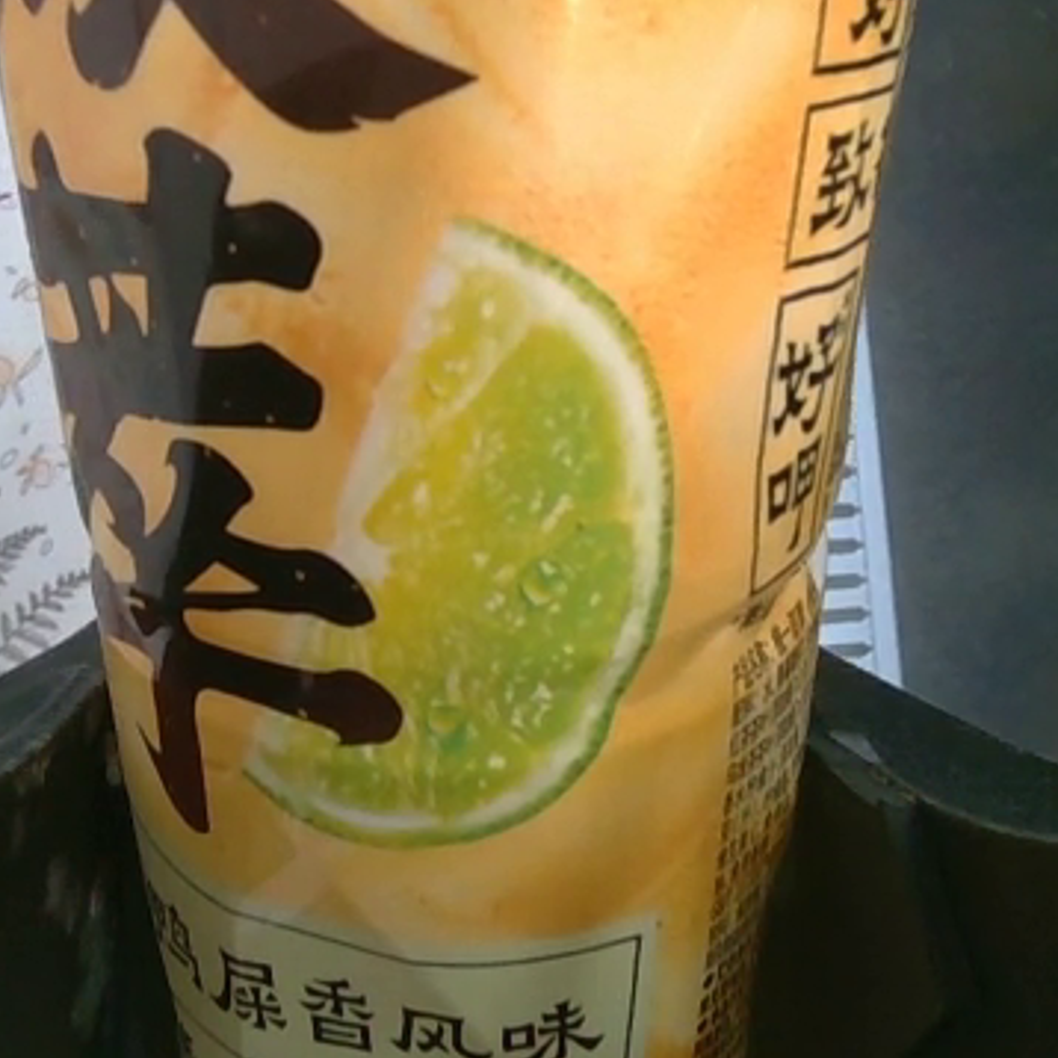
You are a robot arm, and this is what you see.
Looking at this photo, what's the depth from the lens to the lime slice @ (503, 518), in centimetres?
Approx. 6.1 centimetres

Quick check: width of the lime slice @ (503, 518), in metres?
Approx. 0.019 metres

